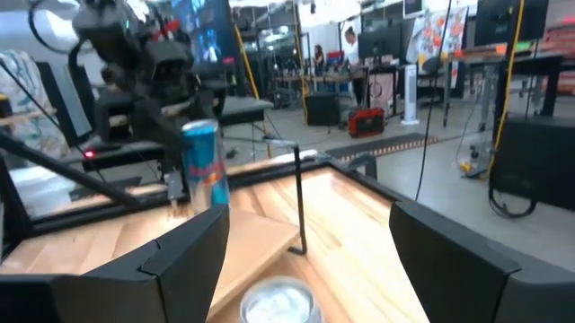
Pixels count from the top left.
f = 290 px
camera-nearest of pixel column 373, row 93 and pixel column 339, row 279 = pixel column 339, row 279
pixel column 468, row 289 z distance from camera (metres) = 0.068
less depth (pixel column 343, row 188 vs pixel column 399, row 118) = pixel column 343, row 188
